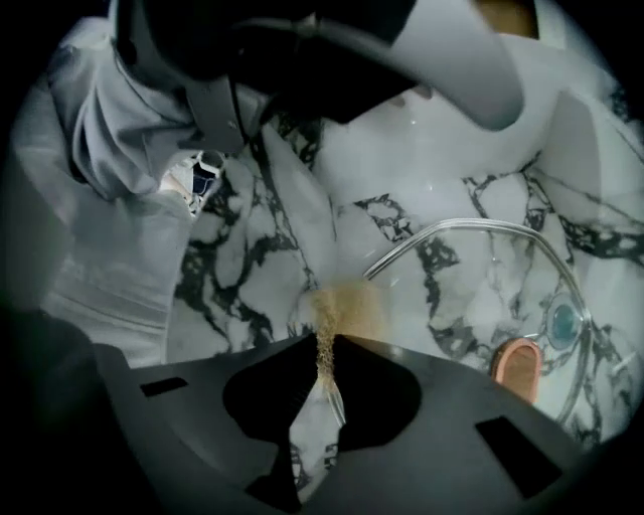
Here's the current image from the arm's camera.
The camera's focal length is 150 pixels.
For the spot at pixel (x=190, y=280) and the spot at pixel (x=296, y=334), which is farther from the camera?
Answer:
The spot at pixel (x=296, y=334)
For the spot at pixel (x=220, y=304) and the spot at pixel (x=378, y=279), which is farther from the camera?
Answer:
The spot at pixel (x=378, y=279)
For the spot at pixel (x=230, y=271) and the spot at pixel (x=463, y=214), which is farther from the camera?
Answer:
The spot at pixel (x=463, y=214)
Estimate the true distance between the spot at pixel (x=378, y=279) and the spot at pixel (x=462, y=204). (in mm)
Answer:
~146 mm
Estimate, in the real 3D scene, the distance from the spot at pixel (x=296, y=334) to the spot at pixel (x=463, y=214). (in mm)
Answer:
~230 mm
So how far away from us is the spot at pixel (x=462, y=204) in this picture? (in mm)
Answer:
~147 mm
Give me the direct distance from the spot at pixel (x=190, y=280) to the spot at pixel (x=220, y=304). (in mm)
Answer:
~22 mm
